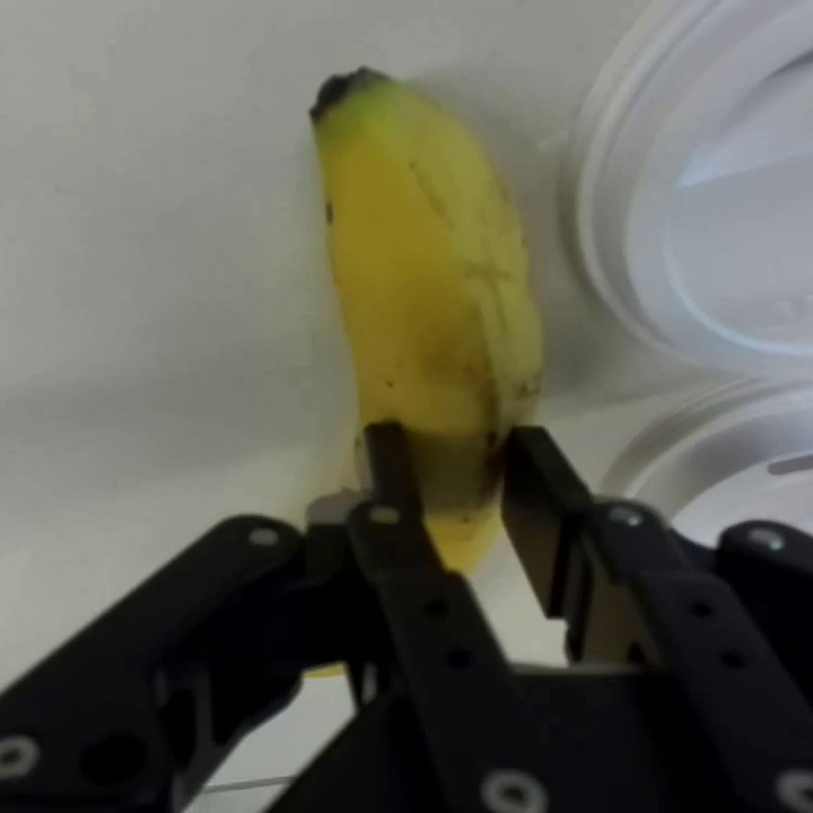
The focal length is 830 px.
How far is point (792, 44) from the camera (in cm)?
13.1
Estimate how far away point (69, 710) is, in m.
0.09
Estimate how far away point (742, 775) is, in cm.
7.1
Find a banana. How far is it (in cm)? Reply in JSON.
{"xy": [425, 229], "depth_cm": 14.4}
